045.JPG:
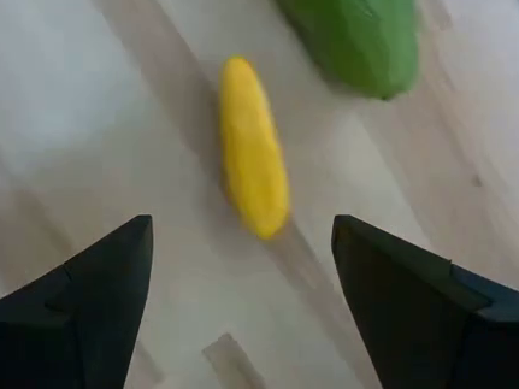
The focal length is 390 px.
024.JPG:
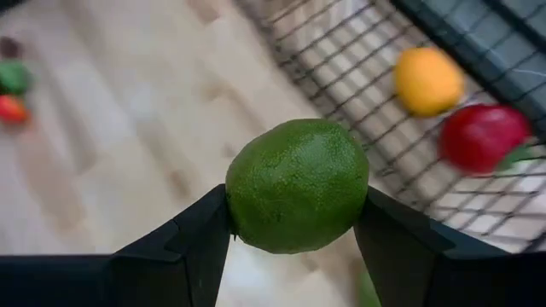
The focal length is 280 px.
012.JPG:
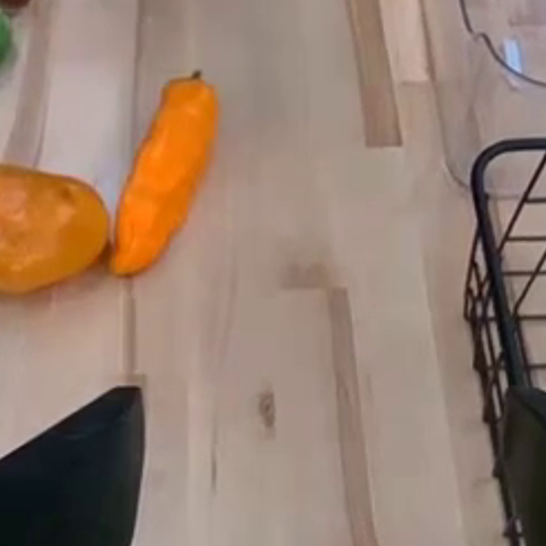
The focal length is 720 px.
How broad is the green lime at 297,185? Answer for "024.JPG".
Close to 5 centimeters.
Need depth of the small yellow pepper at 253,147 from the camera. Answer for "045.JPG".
13 centimeters.
